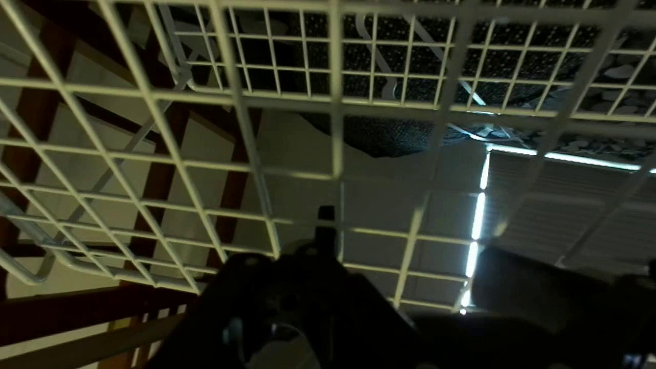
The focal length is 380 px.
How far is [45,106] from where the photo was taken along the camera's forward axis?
0.71 metres

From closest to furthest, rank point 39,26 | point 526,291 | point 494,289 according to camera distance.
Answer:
point 526,291, point 494,289, point 39,26

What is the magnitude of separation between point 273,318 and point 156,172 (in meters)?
0.96

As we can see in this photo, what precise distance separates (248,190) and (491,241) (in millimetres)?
1167

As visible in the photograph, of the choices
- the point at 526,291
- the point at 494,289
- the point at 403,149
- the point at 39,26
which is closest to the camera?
the point at 526,291

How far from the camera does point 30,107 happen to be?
2.303ft

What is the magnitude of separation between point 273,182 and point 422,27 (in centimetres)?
90.9

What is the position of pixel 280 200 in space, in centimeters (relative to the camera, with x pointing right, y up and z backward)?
(-16.9, -4.8, -125.2)

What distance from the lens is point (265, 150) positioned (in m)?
1.29

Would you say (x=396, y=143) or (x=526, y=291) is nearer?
(x=526, y=291)

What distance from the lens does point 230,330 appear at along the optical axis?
9.1 centimetres

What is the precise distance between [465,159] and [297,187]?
53.1 centimetres

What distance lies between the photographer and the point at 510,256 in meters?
0.13

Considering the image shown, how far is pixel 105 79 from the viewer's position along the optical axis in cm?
91.2

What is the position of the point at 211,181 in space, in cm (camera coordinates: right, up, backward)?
(-39.7, 1.5, -125.1)

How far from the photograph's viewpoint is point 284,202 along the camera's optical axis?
1.25m

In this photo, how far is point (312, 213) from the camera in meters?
1.22

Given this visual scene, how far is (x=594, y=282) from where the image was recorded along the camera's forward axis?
0.11 m

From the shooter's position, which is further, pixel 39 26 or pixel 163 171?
pixel 163 171

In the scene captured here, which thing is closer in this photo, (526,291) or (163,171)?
(526,291)

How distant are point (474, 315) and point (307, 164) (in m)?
1.18

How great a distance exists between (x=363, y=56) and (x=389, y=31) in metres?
0.09

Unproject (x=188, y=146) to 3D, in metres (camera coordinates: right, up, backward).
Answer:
(-0.446, 0.125, -1.177)
